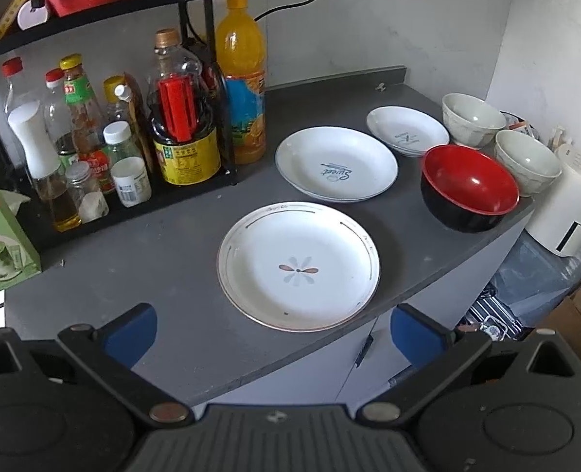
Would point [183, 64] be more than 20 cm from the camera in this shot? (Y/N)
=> Y
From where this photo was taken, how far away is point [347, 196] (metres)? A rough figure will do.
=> approximately 0.57 m
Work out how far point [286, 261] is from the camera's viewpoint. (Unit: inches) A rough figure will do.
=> approximately 19 in
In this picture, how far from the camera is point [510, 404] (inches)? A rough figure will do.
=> approximately 2 in
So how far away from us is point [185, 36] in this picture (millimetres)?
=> approximately 546 mm
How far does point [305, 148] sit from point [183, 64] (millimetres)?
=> approximately 267 mm
